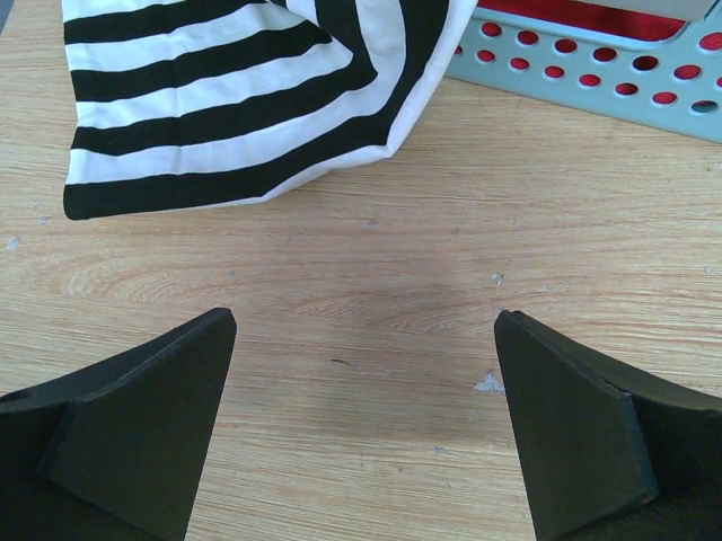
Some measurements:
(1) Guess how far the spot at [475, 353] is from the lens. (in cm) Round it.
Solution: 18
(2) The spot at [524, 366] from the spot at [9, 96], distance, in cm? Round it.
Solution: 30
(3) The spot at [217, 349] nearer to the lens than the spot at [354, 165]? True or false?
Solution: True.
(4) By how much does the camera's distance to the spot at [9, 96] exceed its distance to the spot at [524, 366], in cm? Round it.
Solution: 12
